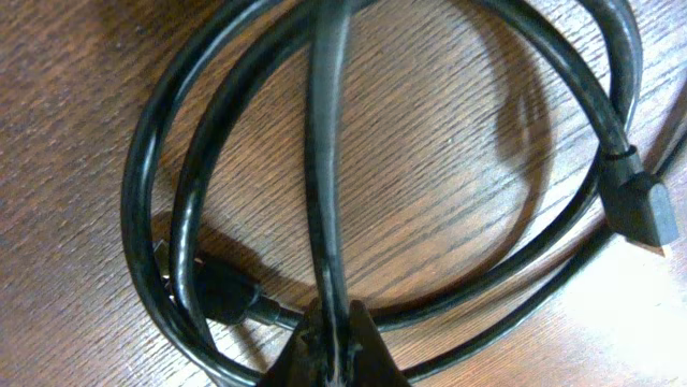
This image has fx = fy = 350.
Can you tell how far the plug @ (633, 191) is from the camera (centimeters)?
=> The camera is 9.1 centimeters from the plug @ (633, 191).
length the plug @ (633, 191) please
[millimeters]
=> About 25 millimeters.
